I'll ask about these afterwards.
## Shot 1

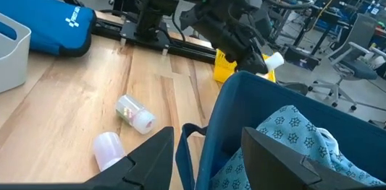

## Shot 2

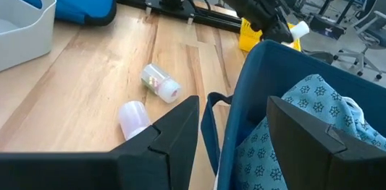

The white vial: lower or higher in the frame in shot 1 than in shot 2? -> lower
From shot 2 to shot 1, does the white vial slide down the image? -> yes
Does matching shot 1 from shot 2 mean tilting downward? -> no
